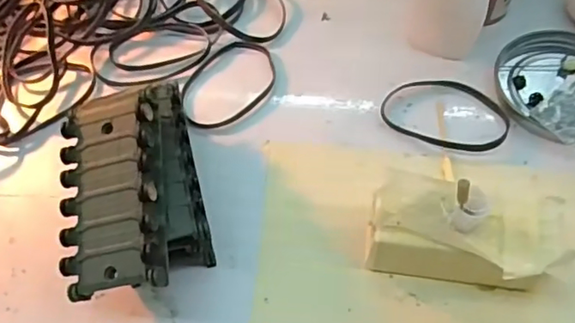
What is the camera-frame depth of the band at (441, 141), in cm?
32.6
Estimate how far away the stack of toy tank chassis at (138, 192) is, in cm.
27.2
